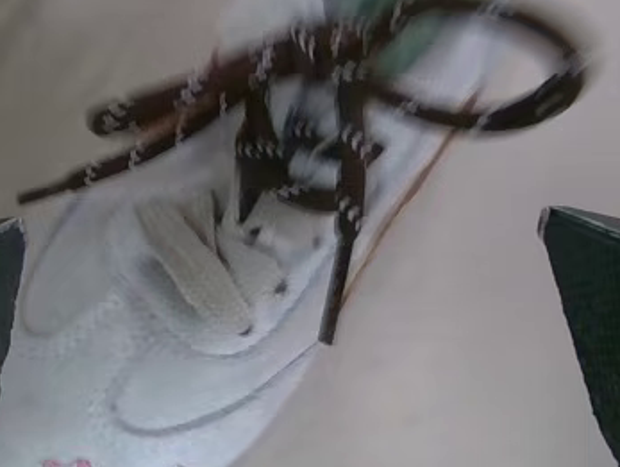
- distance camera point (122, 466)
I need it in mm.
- 153 mm
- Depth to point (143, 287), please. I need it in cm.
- 14.6 cm
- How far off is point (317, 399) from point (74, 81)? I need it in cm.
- 11.1 cm
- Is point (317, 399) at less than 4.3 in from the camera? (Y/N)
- N
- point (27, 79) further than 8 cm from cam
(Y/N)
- Y
